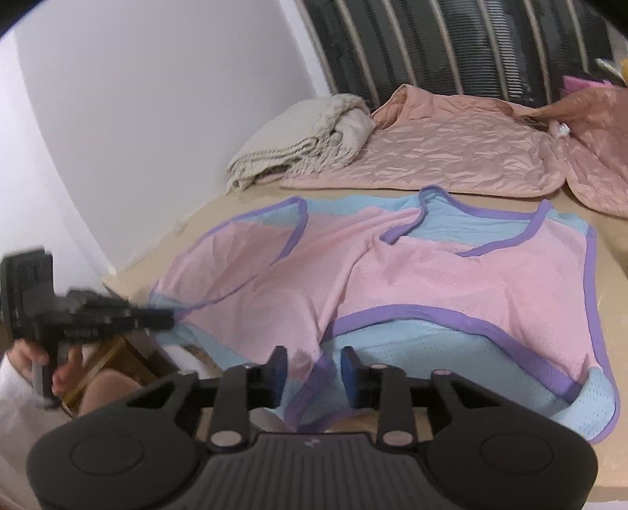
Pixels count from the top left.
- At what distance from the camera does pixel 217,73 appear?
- About 59.9 centimeters.
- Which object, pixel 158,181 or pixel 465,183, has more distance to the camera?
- Pixel 158,181.
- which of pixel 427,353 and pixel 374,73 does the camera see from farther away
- Pixel 374,73.
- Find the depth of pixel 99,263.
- About 52.7 centimeters.
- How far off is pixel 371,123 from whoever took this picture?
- About 62.0 centimeters.
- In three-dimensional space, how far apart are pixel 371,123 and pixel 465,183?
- About 40.4 centimeters.
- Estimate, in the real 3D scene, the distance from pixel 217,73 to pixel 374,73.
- About 46.1 centimeters.
